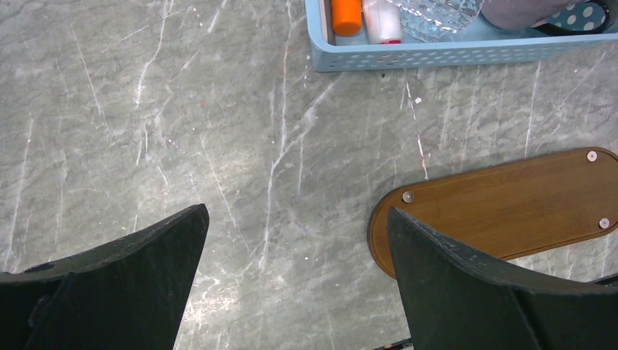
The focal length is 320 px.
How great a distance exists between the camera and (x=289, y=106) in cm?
32.6

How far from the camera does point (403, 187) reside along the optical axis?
0.318 meters

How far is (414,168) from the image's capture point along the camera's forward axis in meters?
0.345

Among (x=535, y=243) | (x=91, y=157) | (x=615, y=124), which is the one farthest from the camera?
(x=615, y=124)

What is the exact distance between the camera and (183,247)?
0.400 feet

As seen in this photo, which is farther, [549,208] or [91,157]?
[549,208]

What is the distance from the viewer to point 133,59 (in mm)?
306

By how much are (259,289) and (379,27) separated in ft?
0.945

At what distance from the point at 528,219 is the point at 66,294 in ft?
1.296

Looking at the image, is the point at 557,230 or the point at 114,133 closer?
the point at 114,133

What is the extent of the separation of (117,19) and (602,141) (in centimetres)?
55.6

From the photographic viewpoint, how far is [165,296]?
108mm

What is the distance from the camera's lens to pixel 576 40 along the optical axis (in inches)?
10.88

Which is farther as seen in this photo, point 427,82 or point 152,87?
point 427,82

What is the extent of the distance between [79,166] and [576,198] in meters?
0.518

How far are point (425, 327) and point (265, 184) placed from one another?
0.241 metres

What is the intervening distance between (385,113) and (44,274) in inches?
12.53

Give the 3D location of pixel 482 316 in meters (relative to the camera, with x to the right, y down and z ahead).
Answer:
(0.038, 0.031, 0.067)

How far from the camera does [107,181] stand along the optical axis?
303 mm

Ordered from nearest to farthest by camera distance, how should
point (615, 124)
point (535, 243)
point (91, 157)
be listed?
point (91, 157) → point (535, 243) → point (615, 124)

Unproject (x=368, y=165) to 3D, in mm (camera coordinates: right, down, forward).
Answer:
(63, -10, 338)

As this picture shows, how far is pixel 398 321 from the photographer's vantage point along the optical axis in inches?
13.56

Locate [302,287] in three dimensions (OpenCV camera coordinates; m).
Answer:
(-0.007, 0.119, 0.330)
